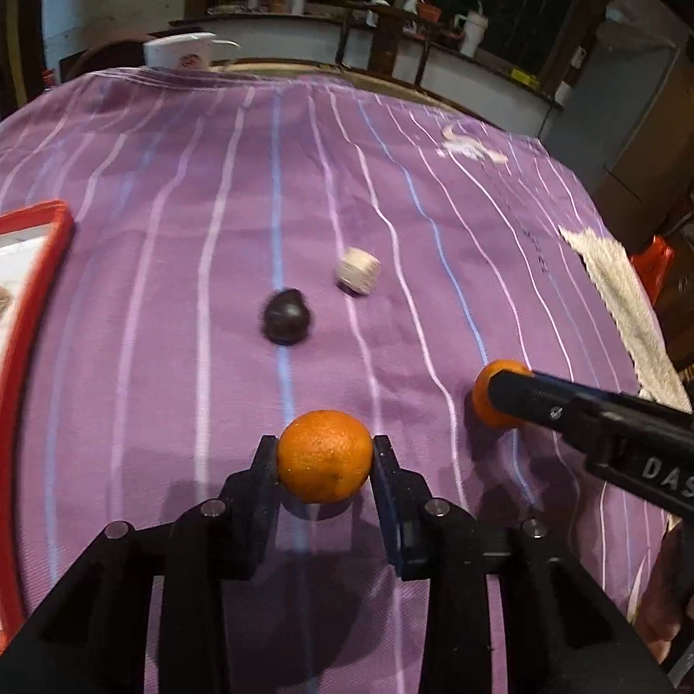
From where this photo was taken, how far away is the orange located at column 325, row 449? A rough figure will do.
103 mm
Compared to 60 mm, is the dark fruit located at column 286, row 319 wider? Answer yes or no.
no
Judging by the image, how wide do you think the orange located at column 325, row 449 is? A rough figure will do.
32 mm
